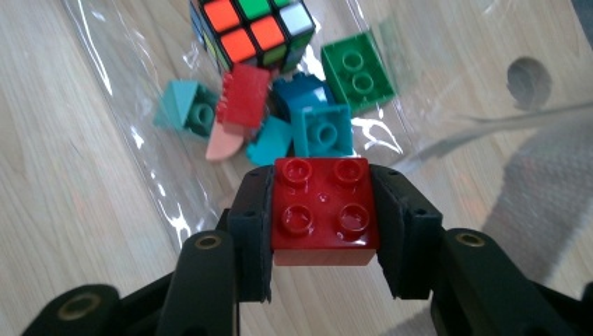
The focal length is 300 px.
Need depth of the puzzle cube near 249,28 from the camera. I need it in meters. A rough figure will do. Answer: Close to 0.16 m.
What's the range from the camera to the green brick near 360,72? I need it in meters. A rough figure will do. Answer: 0.20 m from the camera.
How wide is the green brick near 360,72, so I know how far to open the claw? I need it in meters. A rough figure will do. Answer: My estimate is 0.04 m.
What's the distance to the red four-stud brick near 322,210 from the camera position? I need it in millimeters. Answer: Approximately 87 mm.
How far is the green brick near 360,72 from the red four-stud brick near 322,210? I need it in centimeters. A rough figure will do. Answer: About 14 cm, straight-line.
